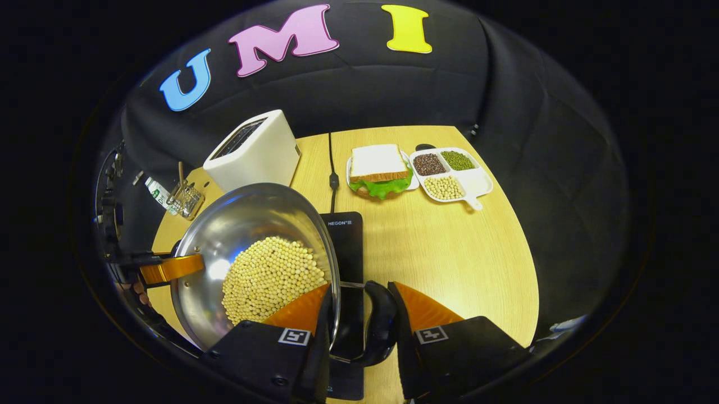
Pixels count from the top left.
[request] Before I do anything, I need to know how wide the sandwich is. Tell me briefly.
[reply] roughly 106 mm
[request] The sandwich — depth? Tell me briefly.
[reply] Around 297 mm.
